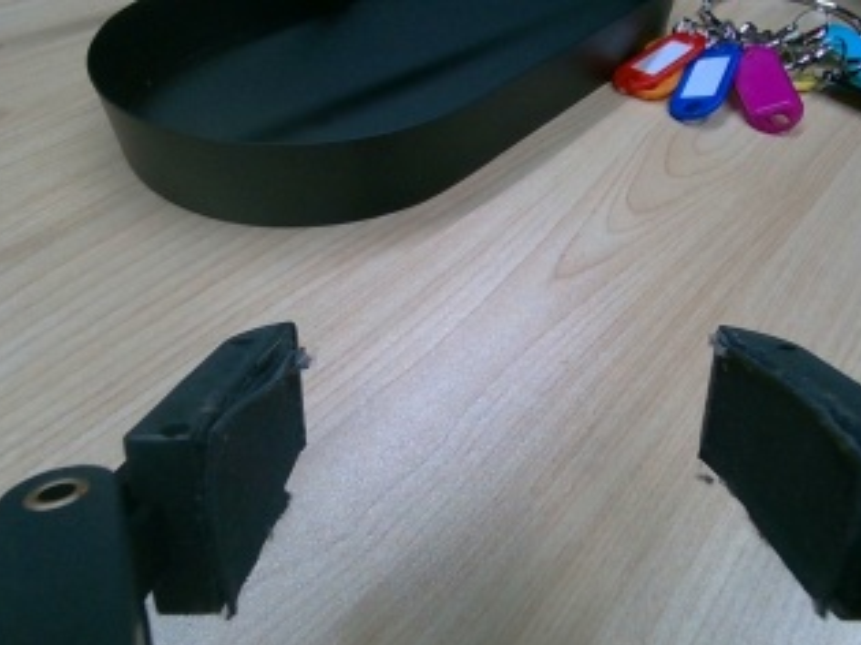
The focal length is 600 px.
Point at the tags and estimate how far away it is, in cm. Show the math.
Location: (742, 77)
Edges: (737, 103), (788, 77)
Size in pixels = √((788 - 737)² + (103 - 77)²) = 57 px
Actual size ≈ 2.5 cm
Depth = focal length × actual size / size in pixels = 600 × 2.5 / 57 = 26.3 cm
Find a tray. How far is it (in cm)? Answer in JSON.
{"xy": [277, 179], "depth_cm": 18.5}
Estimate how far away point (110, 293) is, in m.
0.18
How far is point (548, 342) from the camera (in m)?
0.17
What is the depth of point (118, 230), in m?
0.20
